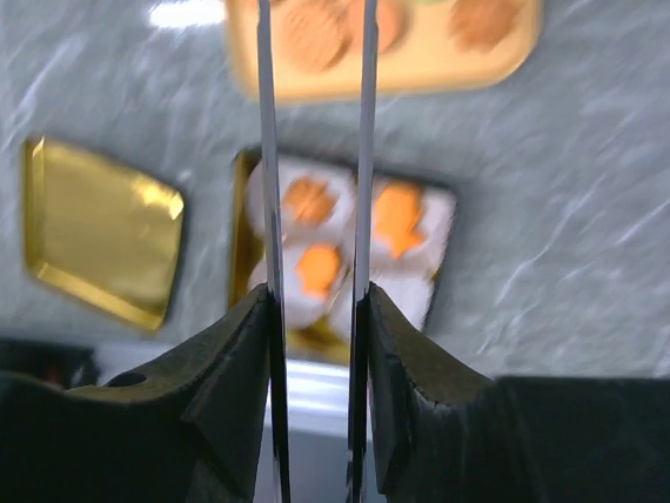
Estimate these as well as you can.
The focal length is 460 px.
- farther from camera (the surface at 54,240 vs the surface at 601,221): The surface at 54,240.
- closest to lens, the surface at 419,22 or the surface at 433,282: The surface at 419,22.
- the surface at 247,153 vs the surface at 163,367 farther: The surface at 247,153.
